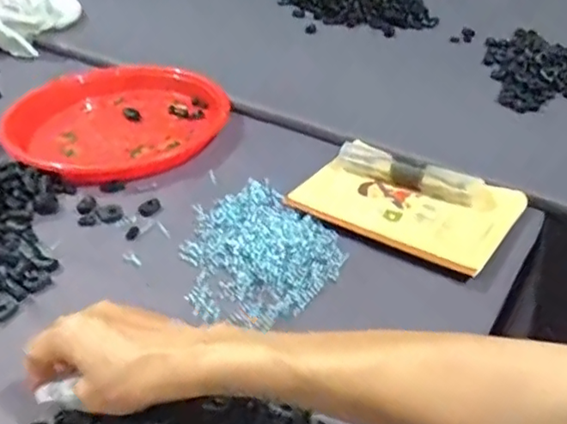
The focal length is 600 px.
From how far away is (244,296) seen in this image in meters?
0.53

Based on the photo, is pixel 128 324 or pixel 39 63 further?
pixel 39 63

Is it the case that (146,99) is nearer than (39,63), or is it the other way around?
(146,99)

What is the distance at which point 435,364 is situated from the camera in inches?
11.63

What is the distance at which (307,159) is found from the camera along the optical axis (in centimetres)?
69.8

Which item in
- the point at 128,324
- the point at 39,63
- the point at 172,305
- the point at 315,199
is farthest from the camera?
the point at 39,63

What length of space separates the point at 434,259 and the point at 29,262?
1.203 ft

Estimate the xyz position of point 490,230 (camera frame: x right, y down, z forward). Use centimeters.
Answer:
(21.2, 1.9, 59.3)

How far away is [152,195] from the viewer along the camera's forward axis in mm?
660

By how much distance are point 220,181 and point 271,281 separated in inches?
7.34

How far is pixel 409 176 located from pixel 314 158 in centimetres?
12.1

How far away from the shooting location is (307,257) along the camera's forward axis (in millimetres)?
556

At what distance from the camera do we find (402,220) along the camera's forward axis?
0.59 metres

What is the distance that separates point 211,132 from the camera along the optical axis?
2.500ft

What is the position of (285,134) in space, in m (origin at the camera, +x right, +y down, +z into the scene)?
(0.004, -0.096, 0.742)

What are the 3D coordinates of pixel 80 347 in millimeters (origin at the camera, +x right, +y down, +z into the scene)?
(-118, 79, 371)

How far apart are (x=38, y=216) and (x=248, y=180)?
21.3 cm

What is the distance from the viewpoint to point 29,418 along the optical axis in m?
0.44

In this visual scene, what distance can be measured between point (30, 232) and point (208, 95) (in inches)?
11.70

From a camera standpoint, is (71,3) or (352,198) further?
(71,3)

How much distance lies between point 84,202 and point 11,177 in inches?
3.35

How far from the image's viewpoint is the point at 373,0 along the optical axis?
106.6cm

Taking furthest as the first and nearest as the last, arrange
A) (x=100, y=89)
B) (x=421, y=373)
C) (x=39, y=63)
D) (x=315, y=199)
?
(x=39, y=63)
(x=100, y=89)
(x=315, y=199)
(x=421, y=373)
